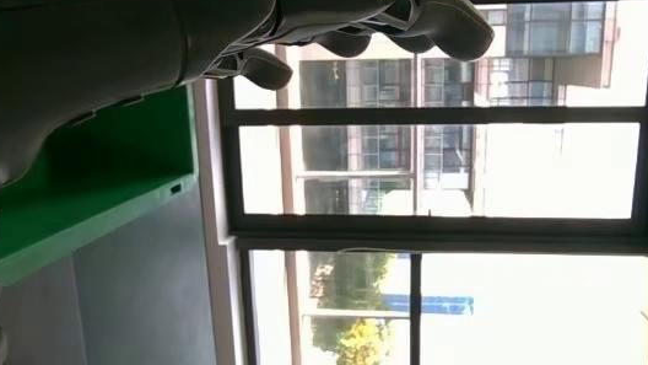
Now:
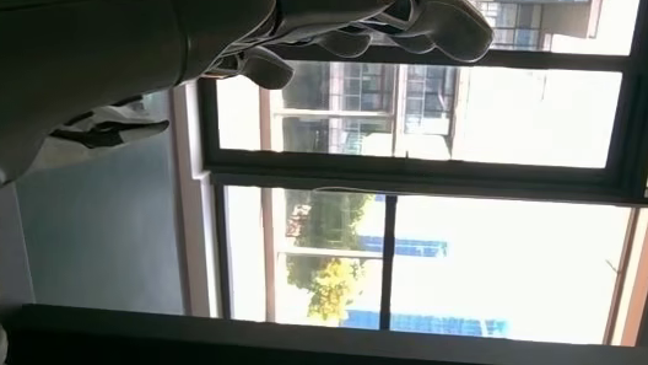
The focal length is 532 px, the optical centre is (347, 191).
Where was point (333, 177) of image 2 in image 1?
[355, 238]
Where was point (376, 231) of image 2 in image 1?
[400, 290]
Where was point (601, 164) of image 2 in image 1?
[627, 214]
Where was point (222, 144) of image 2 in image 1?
[247, 209]
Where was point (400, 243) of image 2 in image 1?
[426, 301]
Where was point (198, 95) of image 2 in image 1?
[222, 162]
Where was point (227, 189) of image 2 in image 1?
[252, 254]
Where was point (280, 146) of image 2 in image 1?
[302, 209]
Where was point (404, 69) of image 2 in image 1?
[421, 128]
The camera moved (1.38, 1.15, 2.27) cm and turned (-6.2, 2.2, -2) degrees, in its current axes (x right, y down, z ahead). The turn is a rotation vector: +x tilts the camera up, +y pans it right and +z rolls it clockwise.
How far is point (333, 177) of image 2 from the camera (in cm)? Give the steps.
In image 1: (355, 238)
Lens distortion: small
With the camera's turn undone = (355, 238) rotated by (6.2, -2.2, 2) degrees = (334, 180)
Shift in y = 180 − 177 = 3 px, too small to triangulate
Estimated depth ≈ 286.3 cm
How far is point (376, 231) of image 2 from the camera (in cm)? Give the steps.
In image 1: (400, 290)
Lens distortion: small
With the camera's turn undone = (400, 290) rotated by (6.2, -2.2, 2) degrees = (376, 233)
Shift in y = 233 − 231 = 2 px, too small to triangulate
Estimated depth ≈ 304.0 cm
